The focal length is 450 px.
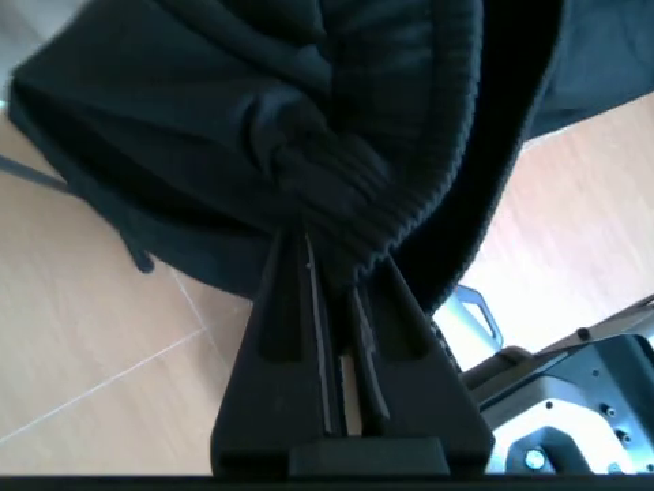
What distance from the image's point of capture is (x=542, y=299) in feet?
4.43

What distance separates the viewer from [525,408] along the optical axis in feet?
1.37

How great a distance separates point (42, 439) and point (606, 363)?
4.236 feet

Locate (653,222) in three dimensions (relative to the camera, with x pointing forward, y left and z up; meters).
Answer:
(1.406, -0.974, 0.067)

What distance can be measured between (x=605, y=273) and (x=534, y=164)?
38.6 centimetres

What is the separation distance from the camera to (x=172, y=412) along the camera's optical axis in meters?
1.17

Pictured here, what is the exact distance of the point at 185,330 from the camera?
1.19 metres

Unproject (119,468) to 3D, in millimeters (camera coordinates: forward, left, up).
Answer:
(1128, 554, -594)

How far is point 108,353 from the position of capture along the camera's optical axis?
3.783ft

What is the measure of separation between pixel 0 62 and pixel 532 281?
1488 millimetres

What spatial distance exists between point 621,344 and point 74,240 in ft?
3.95

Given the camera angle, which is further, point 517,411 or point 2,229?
point 2,229

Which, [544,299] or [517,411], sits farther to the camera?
[544,299]

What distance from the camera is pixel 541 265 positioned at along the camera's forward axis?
1.35 metres

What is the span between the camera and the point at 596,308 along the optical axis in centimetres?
136.8

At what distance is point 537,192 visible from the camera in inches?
53.71

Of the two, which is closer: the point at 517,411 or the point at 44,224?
the point at 517,411

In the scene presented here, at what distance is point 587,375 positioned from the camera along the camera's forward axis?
1.411 ft

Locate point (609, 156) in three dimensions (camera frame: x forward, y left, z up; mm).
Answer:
(1399, -845, 269)

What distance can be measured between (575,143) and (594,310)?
49.8cm

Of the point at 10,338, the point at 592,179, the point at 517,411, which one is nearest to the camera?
the point at 517,411

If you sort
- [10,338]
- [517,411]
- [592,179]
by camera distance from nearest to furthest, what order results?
[517,411] < [10,338] < [592,179]
